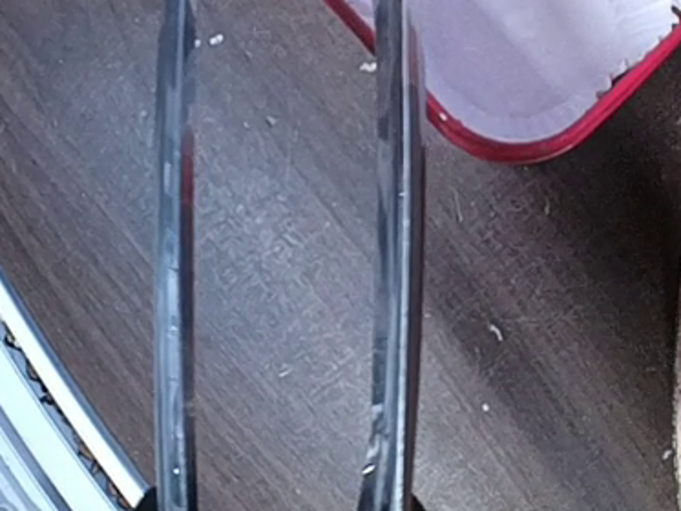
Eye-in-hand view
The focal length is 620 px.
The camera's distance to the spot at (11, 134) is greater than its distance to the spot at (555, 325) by 0.036 m.
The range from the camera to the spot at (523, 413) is 0.178 m.
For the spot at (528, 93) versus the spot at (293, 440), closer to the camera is the spot at (528, 93).
